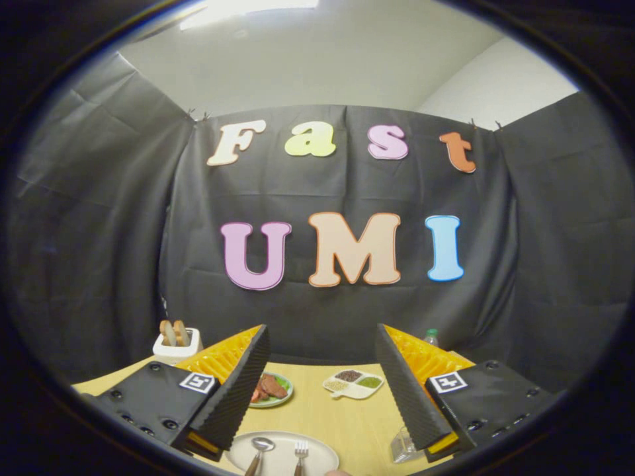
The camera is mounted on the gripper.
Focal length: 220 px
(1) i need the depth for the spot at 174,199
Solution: around 836 mm
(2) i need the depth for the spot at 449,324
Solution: around 664 mm
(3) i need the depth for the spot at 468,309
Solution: around 655 mm
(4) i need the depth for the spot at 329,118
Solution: around 897 mm
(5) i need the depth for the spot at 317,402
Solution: around 420 mm
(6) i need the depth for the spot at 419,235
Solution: around 780 mm
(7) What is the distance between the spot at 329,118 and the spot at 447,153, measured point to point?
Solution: around 598 mm
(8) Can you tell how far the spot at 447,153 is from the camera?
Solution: around 826 mm
